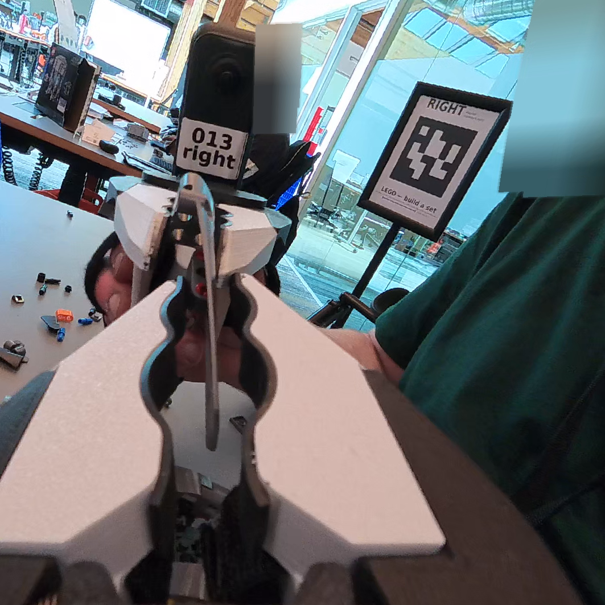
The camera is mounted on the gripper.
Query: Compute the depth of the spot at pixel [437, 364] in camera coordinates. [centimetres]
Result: The z-distance from the camera to the spot at pixel [437, 364] is 40.3 centimetres.
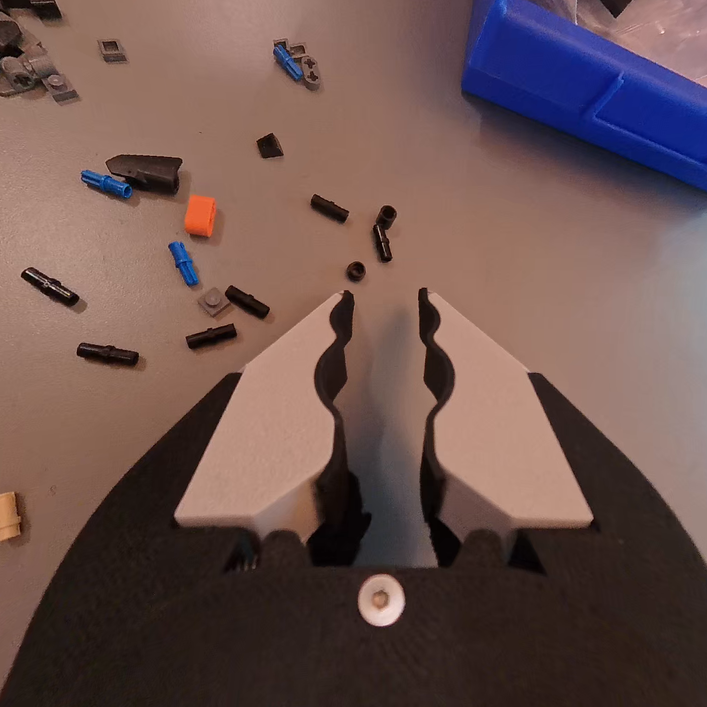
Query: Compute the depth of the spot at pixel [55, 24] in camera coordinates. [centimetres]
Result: The z-distance from the camera to the spot at pixel [55, 24] is 15.7 centimetres.
